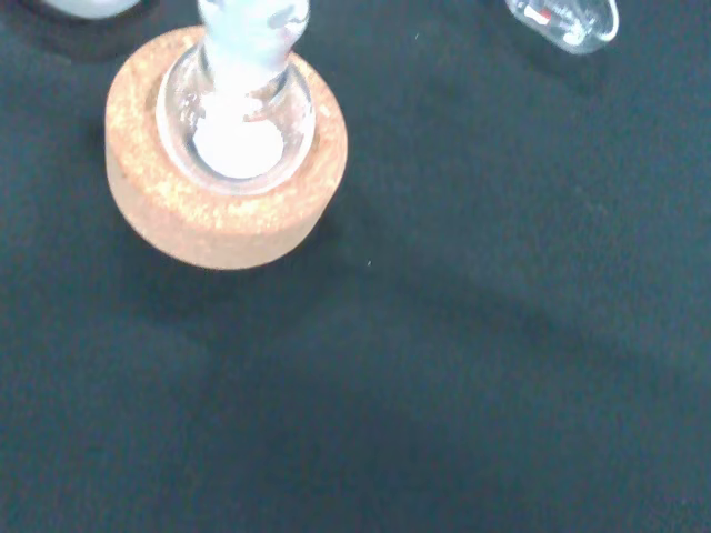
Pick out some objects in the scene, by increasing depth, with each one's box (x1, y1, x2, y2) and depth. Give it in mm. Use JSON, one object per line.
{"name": "clear glass vial", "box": [157, 0, 316, 194], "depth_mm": 207}
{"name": "round cork ring", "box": [106, 27, 348, 270], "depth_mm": 207}
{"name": "white round object", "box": [193, 99, 284, 180], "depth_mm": 214}

